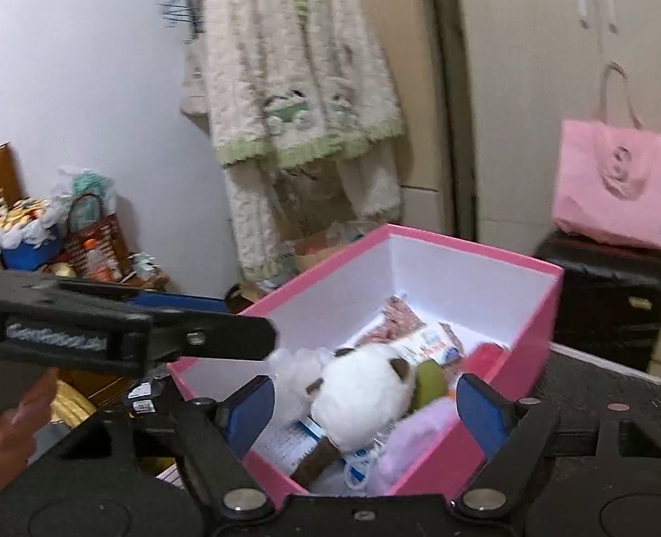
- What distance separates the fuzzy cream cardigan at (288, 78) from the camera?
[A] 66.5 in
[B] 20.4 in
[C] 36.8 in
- C
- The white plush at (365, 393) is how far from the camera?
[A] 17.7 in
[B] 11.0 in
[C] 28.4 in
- B
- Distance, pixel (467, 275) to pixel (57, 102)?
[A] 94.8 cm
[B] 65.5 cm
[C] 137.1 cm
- C
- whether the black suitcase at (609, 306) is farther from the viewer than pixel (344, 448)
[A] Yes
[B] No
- A
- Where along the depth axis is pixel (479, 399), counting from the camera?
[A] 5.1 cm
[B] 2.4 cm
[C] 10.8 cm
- C
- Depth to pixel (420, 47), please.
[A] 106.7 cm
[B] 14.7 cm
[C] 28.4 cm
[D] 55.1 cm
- A
